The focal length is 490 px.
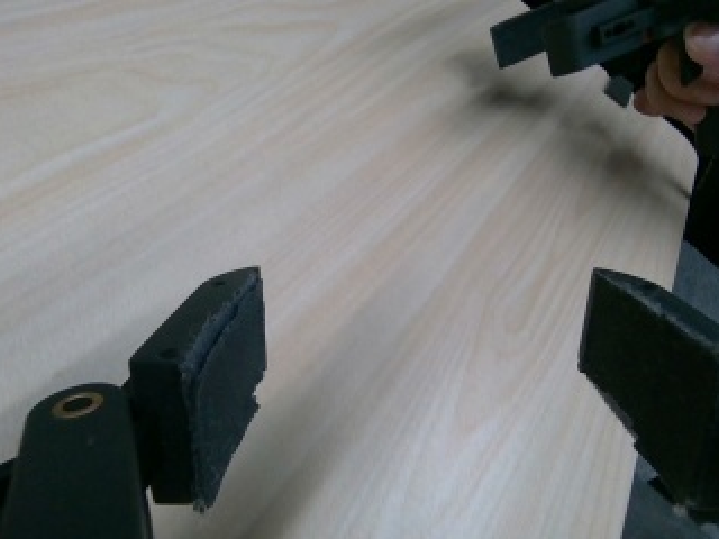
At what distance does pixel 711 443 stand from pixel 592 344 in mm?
28

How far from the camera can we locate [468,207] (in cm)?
22.9

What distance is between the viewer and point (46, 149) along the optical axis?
0.529 ft

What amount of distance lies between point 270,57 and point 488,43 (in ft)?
0.574

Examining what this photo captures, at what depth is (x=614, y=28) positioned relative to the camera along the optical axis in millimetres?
202

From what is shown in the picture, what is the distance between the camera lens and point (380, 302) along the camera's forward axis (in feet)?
0.590

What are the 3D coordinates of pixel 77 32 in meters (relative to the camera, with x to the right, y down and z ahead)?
(-0.110, -0.093, 0.193)

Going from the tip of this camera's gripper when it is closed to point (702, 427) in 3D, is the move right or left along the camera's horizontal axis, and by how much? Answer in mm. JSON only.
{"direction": "right", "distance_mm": 34}

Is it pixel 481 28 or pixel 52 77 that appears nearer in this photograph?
pixel 52 77

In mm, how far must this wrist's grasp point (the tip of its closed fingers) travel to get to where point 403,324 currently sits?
68

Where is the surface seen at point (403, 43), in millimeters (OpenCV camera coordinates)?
(26, -134, 286)

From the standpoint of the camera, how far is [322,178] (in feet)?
0.663

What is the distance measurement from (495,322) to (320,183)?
9.1 cm

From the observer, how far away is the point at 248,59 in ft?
0.735

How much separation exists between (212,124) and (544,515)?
0.187m

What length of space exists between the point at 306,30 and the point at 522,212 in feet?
0.481

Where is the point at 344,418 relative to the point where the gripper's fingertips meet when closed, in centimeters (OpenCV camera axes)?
(-2.0, 4.0, 3.9)

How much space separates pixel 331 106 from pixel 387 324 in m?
0.113

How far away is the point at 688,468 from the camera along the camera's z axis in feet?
0.231

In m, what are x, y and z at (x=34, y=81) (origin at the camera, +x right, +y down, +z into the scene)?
(-0.113, -0.066, 0.173)

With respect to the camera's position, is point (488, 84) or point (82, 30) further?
point (488, 84)

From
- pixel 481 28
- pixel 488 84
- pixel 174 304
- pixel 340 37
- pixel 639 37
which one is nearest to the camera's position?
pixel 174 304

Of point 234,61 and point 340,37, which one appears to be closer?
point 234,61

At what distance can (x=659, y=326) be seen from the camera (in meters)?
0.077

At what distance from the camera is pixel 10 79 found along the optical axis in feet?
0.558

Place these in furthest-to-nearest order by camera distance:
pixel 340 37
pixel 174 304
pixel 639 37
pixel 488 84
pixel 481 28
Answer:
pixel 481 28 > pixel 488 84 > pixel 340 37 > pixel 639 37 > pixel 174 304

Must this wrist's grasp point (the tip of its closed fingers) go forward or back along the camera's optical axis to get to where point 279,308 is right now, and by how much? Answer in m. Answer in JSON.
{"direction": "forward", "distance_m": 0.051}
